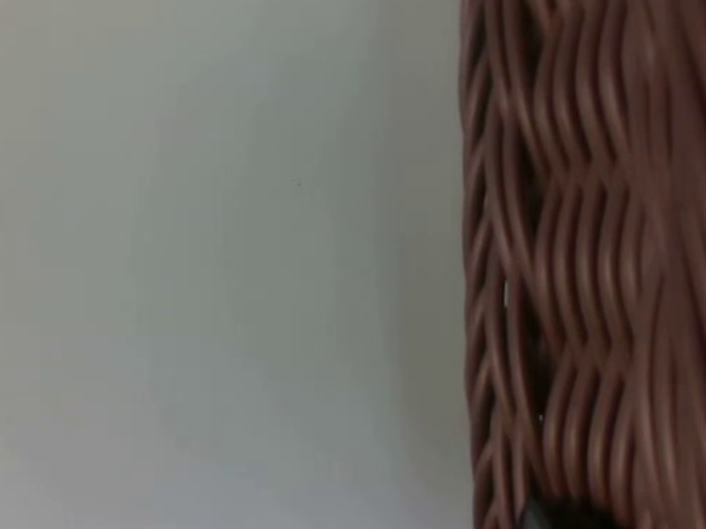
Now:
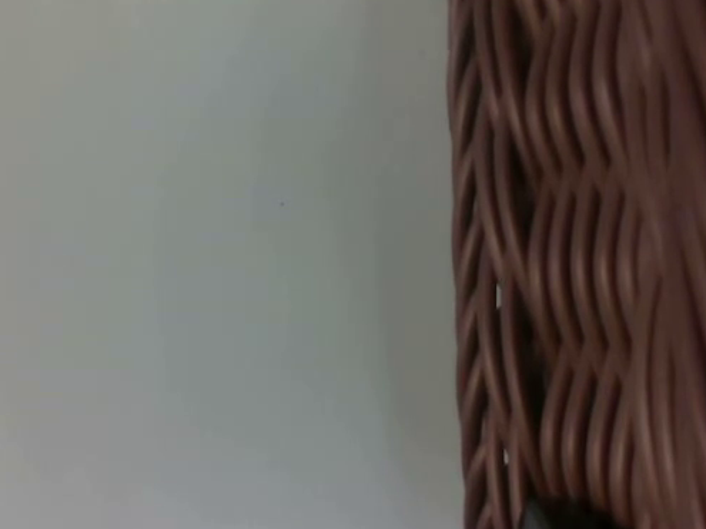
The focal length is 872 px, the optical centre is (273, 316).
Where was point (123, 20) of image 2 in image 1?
out of view
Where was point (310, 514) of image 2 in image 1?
[325, 494]
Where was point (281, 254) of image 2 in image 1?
[298, 233]
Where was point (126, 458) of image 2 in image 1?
[142, 436]
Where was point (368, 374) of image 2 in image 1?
[385, 355]
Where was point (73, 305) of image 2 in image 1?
[90, 284]
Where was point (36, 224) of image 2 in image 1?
[53, 202]
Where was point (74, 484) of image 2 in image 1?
[91, 461]
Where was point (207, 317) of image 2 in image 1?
[223, 296]
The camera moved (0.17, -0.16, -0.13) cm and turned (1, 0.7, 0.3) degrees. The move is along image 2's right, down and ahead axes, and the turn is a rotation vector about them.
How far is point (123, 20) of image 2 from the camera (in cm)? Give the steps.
In image 1: out of view, so can't triangulate
Depth ≈ 28.1 cm
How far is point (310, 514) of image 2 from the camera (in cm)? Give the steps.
In image 1: (325, 494)
Lens distortion: small
With the camera's turn undone = (325, 494) rotated by (-1, -0.7, -0.3) degrees = (315, 510)
Shift in x = 315 − 310 = 5 px, too small to triangulate
Depth ≈ 29.5 cm
